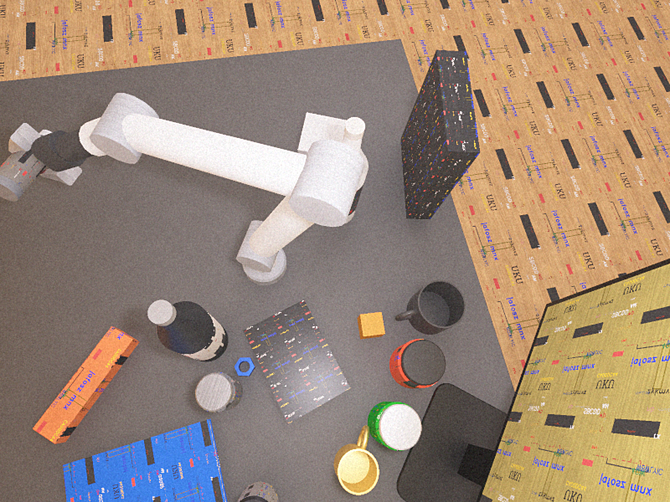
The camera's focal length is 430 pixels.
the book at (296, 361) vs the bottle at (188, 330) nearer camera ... bottle
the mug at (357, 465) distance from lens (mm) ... 766
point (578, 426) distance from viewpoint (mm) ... 503
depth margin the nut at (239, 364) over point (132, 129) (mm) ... 228
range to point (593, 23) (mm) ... 2272
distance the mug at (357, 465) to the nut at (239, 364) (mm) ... 278
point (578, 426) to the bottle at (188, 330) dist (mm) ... 507
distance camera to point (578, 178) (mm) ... 1953
